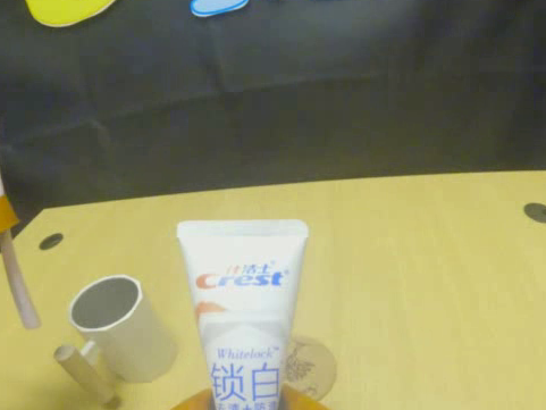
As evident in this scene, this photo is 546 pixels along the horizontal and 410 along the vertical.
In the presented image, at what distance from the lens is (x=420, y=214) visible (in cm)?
48.4

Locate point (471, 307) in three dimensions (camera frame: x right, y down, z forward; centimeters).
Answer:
(20.4, 11.1, 31.9)

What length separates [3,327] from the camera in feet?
1.211

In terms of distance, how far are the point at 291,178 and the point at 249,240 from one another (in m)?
0.601

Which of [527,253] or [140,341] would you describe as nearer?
[140,341]

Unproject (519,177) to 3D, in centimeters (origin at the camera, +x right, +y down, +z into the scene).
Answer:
(43.0, -6.5, 53.2)

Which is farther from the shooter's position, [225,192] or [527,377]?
[225,192]

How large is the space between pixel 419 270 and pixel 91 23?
2.540 feet

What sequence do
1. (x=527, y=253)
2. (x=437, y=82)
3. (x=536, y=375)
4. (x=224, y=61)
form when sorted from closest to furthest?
(x=536, y=375), (x=527, y=253), (x=437, y=82), (x=224, y=61)

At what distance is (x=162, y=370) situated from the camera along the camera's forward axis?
29.6 centimetres

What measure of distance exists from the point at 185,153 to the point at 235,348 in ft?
2.164

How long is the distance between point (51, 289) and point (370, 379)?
1.429ft

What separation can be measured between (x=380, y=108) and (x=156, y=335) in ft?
1.705

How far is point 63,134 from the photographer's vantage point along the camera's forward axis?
2.374 feet

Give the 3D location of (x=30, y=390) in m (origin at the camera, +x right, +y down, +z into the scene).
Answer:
(-0.258, 0.219, 0.278)

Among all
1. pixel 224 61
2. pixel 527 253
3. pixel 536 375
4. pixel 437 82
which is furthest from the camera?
pixel 224 61

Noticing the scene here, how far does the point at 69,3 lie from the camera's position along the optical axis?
583 millimetres

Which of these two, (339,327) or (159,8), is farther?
(159,8)

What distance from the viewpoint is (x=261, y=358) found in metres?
0.103

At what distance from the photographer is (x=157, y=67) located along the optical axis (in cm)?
63.9

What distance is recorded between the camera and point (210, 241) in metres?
0.099

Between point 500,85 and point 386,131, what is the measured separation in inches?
9.20

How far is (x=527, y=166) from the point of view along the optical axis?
0.562 metres
